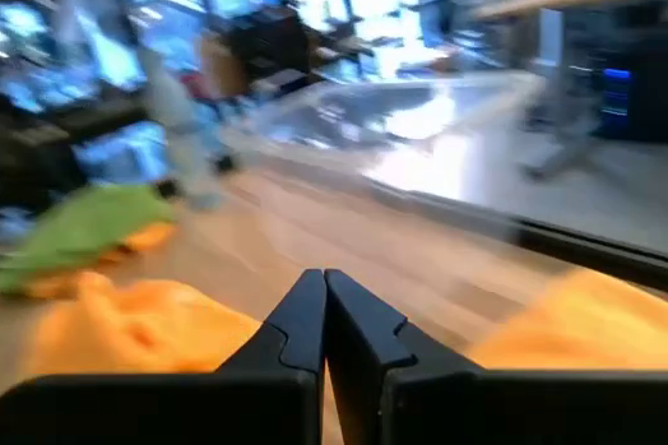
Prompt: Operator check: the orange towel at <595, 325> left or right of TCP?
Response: Right.

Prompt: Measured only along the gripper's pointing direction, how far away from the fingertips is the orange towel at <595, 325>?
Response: 3.6in.

